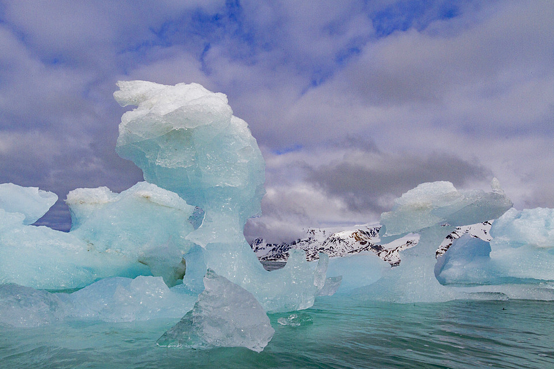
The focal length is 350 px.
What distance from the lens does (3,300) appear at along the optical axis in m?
4.94

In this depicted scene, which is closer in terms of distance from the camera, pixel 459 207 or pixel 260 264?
pixel 260 264

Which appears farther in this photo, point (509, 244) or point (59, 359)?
point (509, 244)

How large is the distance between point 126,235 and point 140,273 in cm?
136

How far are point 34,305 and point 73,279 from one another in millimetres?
5163

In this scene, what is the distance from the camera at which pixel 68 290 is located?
10.4 meters

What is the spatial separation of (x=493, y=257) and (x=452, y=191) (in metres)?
4.86

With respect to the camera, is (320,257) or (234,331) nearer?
(234,331)

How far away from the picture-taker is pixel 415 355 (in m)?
3.54

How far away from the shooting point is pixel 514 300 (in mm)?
9683

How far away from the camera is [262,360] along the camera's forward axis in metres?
3.25

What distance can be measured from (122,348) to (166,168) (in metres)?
3.12

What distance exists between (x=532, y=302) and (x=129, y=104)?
1077 cm

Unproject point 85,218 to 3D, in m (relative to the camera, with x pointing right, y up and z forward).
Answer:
(-5.87, -1.05, 10.84)

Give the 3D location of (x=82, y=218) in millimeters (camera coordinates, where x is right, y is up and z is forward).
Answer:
(-6020, -1045, 10929)

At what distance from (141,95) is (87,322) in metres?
3.81

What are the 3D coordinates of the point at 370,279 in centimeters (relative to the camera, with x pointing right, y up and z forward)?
(311, -317, 1186)

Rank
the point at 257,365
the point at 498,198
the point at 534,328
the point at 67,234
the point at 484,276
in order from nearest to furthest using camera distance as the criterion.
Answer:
1. the point at 257,365
2. the point at 534,328
3. the point at 498,198
4. the point at 67,234
5. the point at 484,276

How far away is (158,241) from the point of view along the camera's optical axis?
34.5ft

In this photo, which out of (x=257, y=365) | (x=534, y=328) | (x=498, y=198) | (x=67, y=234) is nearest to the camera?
(x=257, y=365)

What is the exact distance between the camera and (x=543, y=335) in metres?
4.79

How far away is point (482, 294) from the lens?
9.56 meters

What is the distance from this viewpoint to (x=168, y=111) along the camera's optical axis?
5561 millimetres
